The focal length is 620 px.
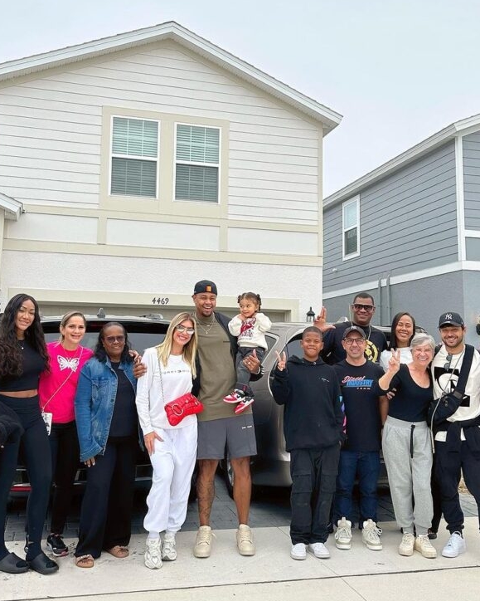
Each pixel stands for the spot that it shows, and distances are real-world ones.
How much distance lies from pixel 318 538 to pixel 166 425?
137cm

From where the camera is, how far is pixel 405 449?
14.9 feet

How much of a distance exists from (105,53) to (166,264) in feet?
12.3

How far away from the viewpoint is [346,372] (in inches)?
187

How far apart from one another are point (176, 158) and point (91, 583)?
800cm

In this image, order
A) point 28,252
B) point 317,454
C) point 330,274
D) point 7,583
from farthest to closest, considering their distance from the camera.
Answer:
point 330,274 > point 28,252 > point 317,454 > point 7,583

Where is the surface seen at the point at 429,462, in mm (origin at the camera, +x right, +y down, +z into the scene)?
(1380, 1183, 4517)

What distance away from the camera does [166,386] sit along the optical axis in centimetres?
429

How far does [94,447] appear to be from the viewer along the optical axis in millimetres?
4107

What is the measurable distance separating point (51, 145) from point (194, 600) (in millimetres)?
8299

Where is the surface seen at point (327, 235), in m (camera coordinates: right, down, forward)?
(2.51, -1.86, 17.60)

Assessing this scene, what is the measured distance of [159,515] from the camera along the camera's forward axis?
419 cm

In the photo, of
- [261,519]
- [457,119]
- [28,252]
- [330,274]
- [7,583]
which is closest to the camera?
[7,583]

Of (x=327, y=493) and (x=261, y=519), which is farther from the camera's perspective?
(x=261, y=519)

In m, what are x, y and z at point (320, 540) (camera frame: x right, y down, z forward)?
(0.57, 1.71, 4.42)

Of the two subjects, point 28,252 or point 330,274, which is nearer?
point 28,252

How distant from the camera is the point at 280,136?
11178mm

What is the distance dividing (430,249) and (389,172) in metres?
2.41

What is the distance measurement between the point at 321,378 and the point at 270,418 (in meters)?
0.76

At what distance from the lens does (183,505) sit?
431cm

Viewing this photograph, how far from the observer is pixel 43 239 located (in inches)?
390

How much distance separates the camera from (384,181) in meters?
14.6
